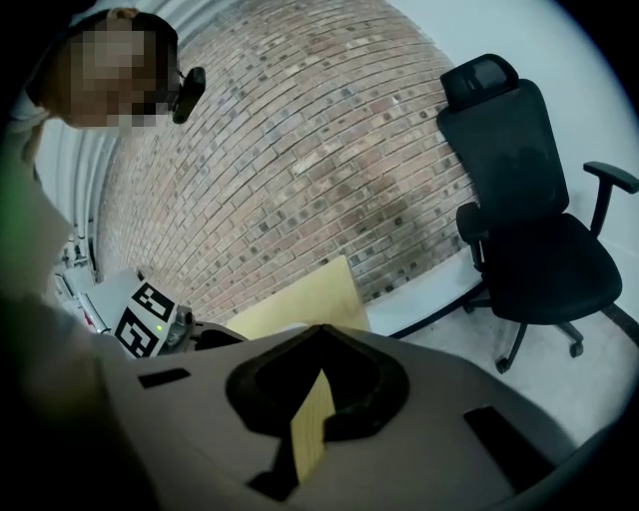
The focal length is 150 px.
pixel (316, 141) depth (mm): 531
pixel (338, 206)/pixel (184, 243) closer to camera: pixel (338, 206)
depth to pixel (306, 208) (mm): 629
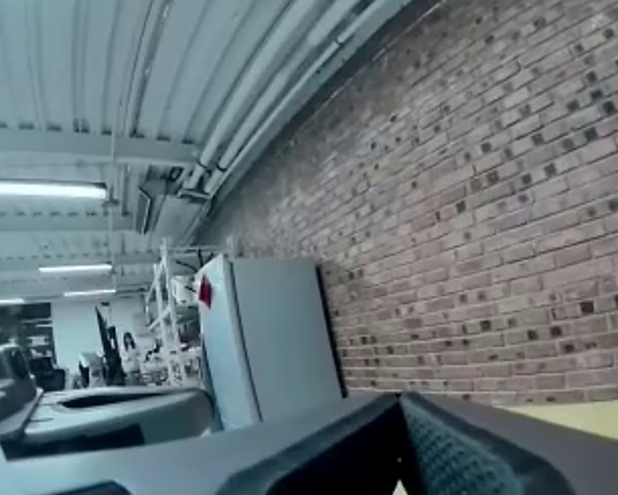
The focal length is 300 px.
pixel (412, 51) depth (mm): 1247
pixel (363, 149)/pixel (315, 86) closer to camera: pixel (363, 149)
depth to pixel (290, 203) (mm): 2185
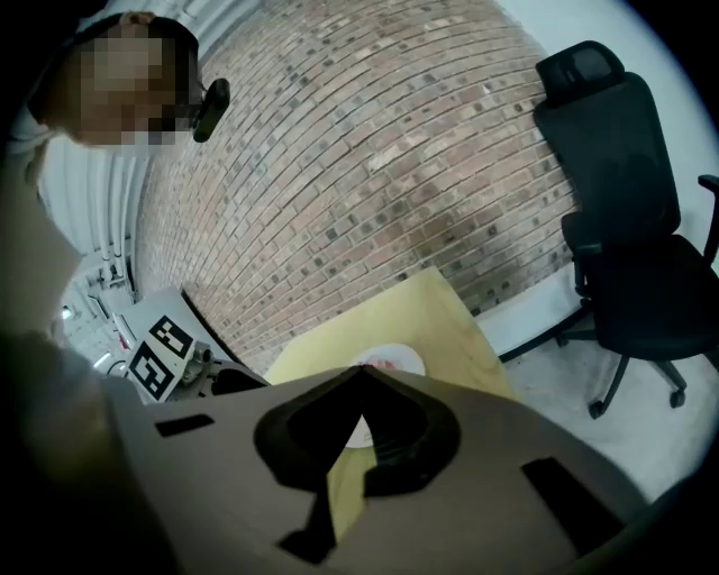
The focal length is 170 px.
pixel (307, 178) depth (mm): 571
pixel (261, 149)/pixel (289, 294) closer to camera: pixel (261, 149)
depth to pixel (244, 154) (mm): 558
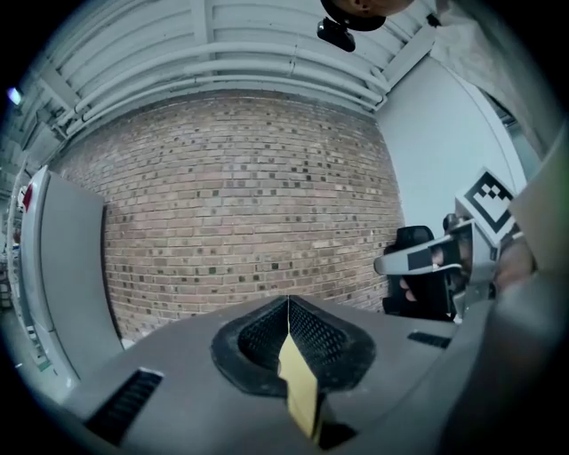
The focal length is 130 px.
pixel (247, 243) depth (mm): 783
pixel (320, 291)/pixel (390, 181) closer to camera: pixel (320, 291)
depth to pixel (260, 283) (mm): 772
